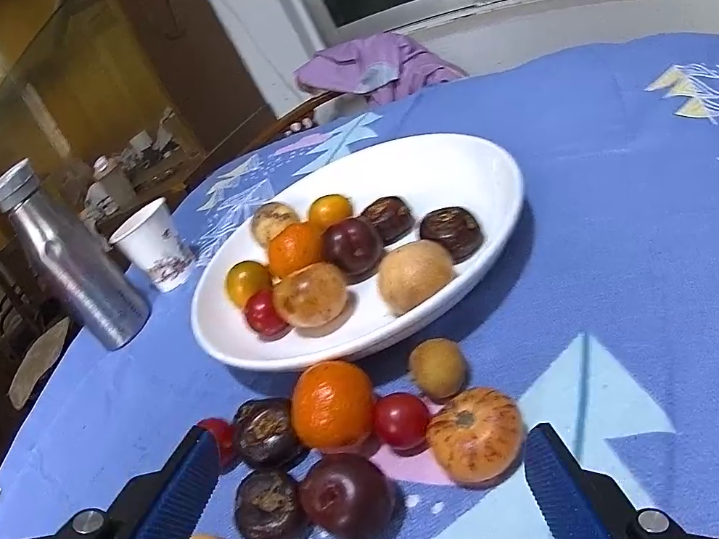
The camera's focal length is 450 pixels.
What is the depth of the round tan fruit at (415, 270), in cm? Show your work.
Physical size ≈ 4.3 cm
Edges: (380, 293), (446, 250)
Size in pixels = √((446 - 380)² + (293 - 250)²) = 79 px
Depth = focal length × physical size / size in pixels = 450 × 4.3 / 79 = 24.5 cm
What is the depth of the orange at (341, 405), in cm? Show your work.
Physical size ≈ 3.9 cm
Edges: (291, 405), (373, 405)
Size in pixels = 373 - 291 = 82 px
Depth = focal length × physical size / size in pixels = 450 × 3.9 / 82 = 21.4 cm
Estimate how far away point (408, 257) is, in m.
0.240
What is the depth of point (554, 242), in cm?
26.3
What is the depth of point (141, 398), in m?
0.329
